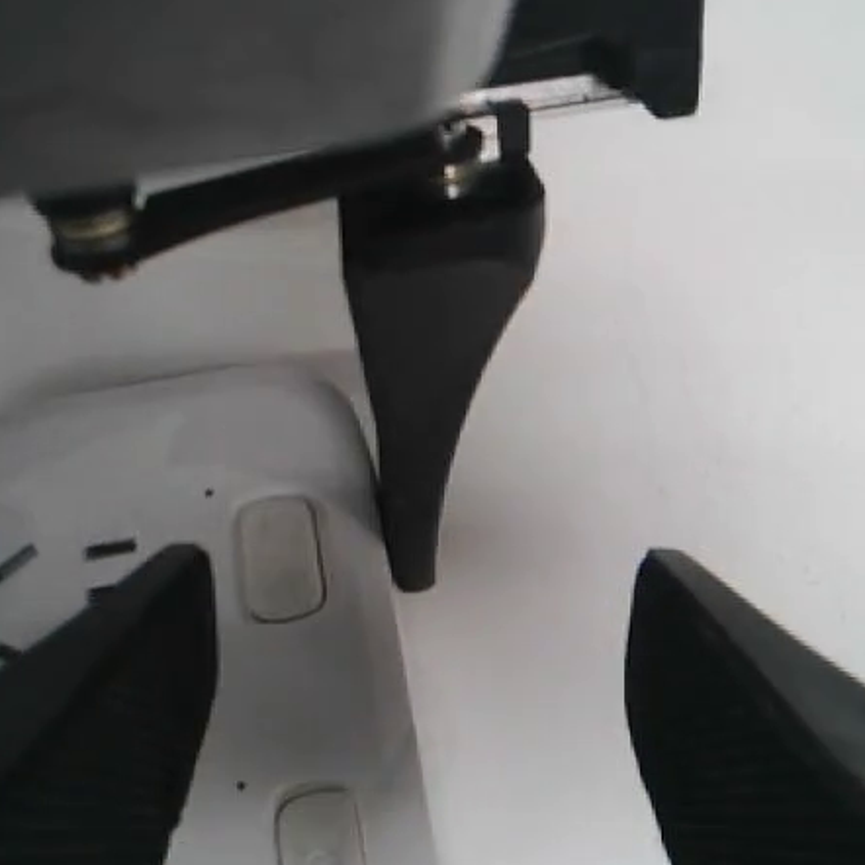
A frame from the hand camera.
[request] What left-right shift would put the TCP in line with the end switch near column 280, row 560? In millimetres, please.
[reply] left 21 mm
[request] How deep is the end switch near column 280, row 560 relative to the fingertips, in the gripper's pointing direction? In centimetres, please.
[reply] approximately 3.1 cm
